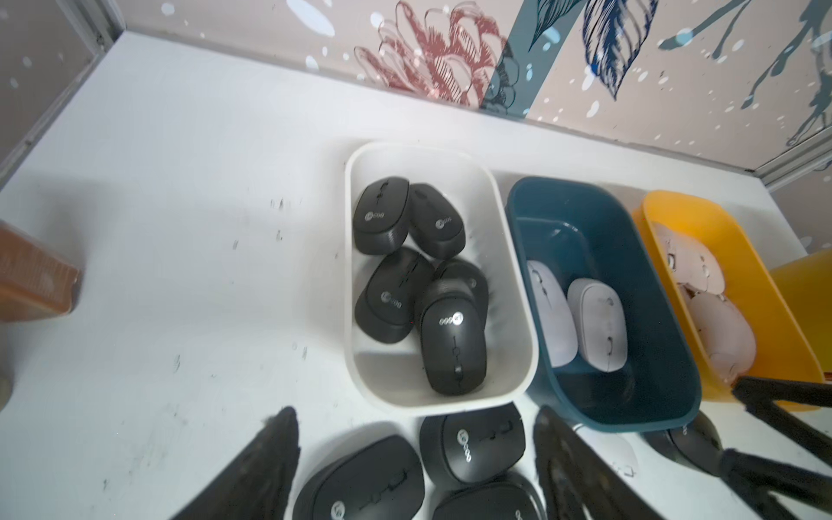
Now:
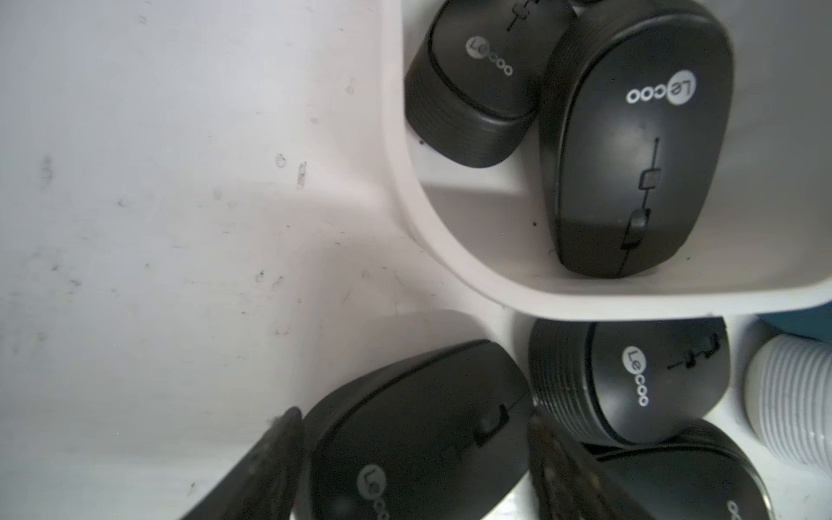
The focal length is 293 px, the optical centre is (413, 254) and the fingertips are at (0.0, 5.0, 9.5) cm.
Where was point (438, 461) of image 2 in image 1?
[369, 499]
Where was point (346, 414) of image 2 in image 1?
[325, 479]
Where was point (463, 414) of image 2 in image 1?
[382, 475]
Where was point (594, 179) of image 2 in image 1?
[435, 352]
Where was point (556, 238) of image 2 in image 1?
[427, 377]
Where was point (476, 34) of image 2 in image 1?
[385, 290]
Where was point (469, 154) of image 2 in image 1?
[387, 338]
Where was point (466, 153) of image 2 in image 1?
[385, 338]
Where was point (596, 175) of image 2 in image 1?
[435, 350]
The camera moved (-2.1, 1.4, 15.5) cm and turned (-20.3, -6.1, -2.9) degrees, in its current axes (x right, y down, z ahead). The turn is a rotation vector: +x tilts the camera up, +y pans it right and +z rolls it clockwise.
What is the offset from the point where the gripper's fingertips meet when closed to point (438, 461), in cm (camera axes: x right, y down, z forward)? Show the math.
Same point in image 1: (369, 499)
Lens distortion: small, but non-square pixels can throw off triangulation
Estimated depth ≈ 9.9 cm
Right of the camera ≈ 0.8 cm
Down from the camera ≈ 6.6 cm
From the fingertips = (right, down, depth) - fingertips = (0.8, 6.6, 9.9) - (0.0, 5.0, 9.5) = (0.8, 1.6, 0.4) cm
If I closed now, would that point be between the fingertips? maybe
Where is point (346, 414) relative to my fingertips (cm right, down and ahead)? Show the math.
Same point in image 1: (325, 479)
Lens distortion: small, but non-square pixels can throw off triangulation
Estimated depth ≈ 9.9 cm
Right of the camera ≈ -2.3 cm
Down from the camera ≈ 5.1 cm
From the fingertips = (right, down, depth) - fingertips = (-2.3, 5.1, 9.9) - (0.0, 5.0, 9.5) = (-2.3, 0.1, 0.4) cm
If I closed now, would that point be between the fingertips? maybe
